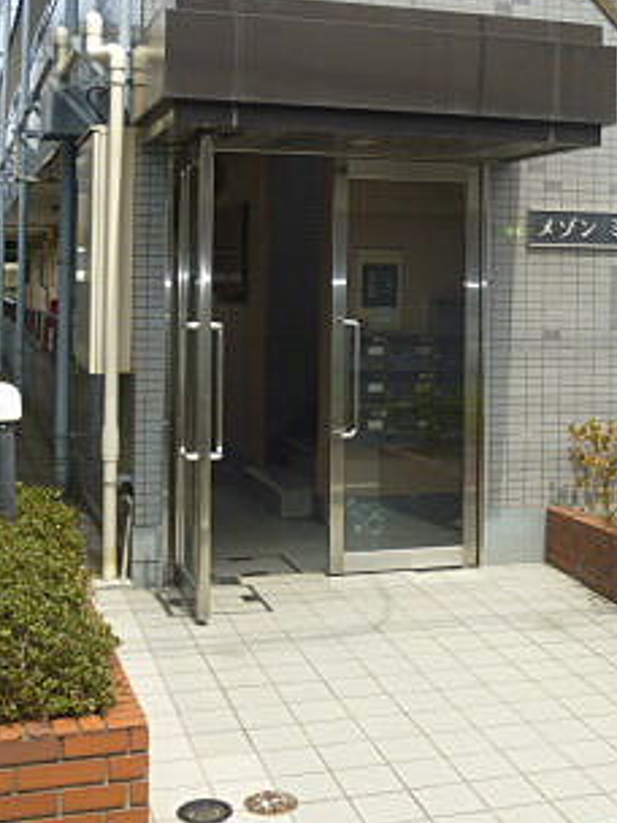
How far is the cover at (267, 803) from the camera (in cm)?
374.9
